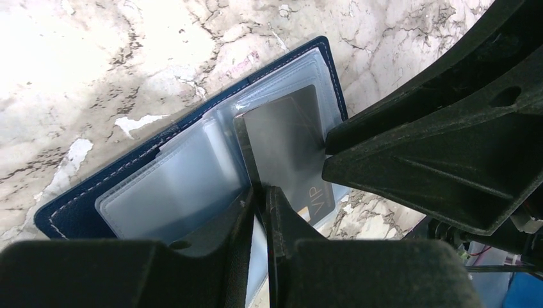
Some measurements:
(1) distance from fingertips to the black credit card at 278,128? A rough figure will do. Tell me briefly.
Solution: Roughly 35 millimeters.
